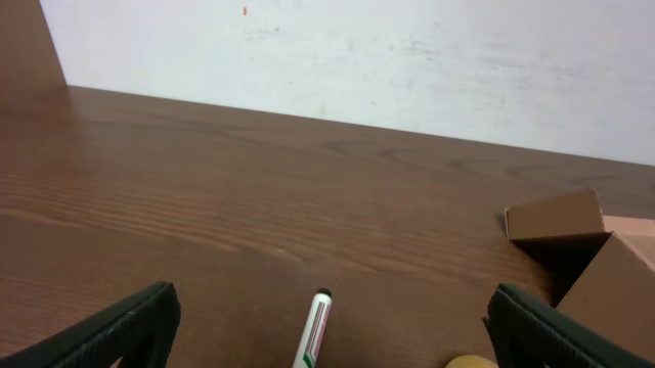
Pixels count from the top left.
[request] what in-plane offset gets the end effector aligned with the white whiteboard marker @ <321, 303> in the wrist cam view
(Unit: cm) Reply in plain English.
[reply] Needs 0.6 cm left and 13.3 cm down to point at the white whiteboard marker @ <321, 303>.
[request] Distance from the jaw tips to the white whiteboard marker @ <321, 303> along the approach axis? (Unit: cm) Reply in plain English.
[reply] 12.9 cm more.
